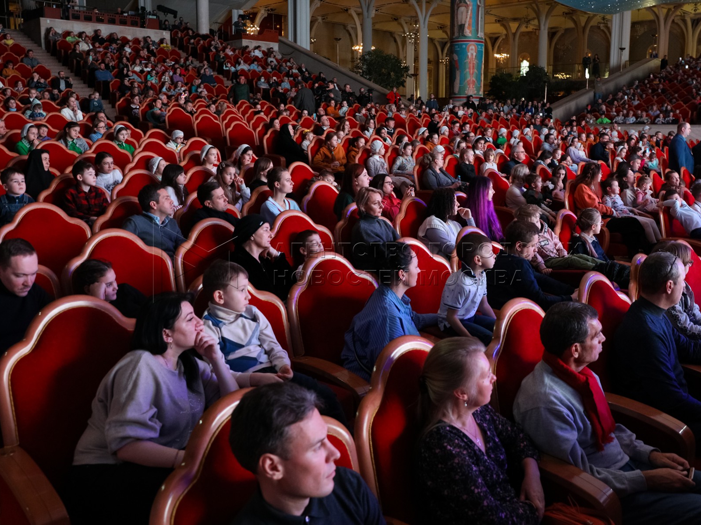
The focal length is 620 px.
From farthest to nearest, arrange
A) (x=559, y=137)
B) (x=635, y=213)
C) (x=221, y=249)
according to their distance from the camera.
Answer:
(x=559, y=137), (x=635, y=213), (x=221, y=249)

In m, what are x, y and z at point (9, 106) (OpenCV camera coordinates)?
(-3.76, -1.73, 6.92)

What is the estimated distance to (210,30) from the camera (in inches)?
669

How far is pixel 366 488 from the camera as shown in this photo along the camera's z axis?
122 cm

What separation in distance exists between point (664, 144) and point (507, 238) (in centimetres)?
880

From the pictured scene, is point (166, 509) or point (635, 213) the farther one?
point (635, 213)

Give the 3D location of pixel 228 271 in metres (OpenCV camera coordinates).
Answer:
(-0.37, 0.03, 1.91)

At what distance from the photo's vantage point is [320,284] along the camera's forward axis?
7.68 ft

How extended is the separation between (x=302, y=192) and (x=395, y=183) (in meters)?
1.31

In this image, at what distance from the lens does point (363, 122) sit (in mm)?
9514

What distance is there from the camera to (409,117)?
10140 millimetres

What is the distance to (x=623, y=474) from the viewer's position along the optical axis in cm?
163

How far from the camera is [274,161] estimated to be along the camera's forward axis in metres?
6.08

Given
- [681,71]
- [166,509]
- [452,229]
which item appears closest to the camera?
[166,509]

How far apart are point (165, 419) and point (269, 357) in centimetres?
59

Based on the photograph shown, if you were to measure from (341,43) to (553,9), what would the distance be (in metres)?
9.02

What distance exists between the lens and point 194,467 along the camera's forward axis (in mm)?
1095

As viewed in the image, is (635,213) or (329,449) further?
(635,213)

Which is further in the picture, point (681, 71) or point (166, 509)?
point (681, 71)

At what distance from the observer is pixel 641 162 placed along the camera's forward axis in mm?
7370

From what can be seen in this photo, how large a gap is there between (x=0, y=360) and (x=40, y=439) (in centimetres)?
22

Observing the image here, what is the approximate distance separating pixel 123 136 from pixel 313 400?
5019 mm

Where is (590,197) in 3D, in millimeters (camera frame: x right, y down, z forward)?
(1900, -518, 4818)
